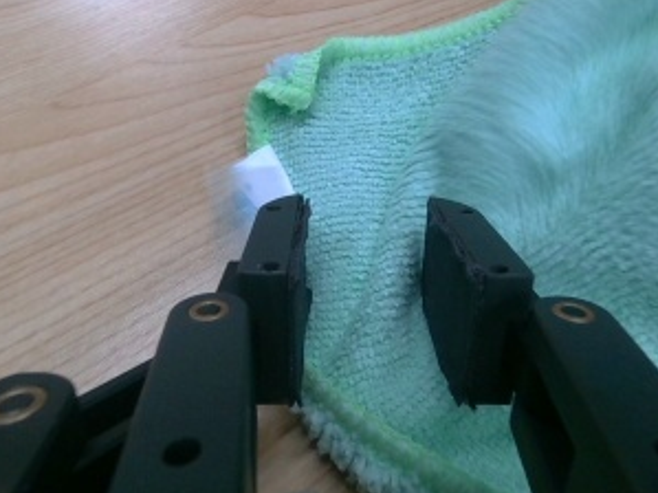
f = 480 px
viewer distance to the green cloth @ column 575, row 161 - 11.3 centimeters
pixel column 463, row 135 depth from viewpoint - 11.4 centimeters
farther of pixel column 322, row 313 and pixel column 170, row 51 - Pixel column 170, row 51
